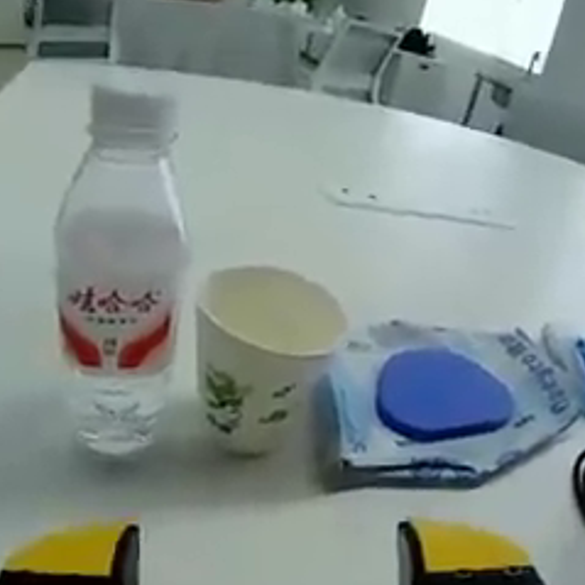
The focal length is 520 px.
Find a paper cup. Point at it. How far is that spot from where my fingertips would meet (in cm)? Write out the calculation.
Where the fingertips would meet: pixel (259, 502), depth ≈ 12.4 cm
Paper cup: pixel (268, 356), depth ≈ 22.1 cm
Forward = object depth − fingertip depth = 22.1 − 12.4 = 9.7 cm
Right of the fingertips ≈ 0.2 cm
Down from the fingertips ≈ -2.8 cm
Total distance = √(forward² + right² + down²) = √(9.7² + 0.2² + (-2.8)²) = 10.1 cm
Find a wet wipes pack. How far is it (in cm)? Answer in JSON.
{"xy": [444, 400], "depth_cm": 32.2}
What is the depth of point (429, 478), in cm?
27.3
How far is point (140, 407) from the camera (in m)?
0.234
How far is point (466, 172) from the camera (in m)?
0.845
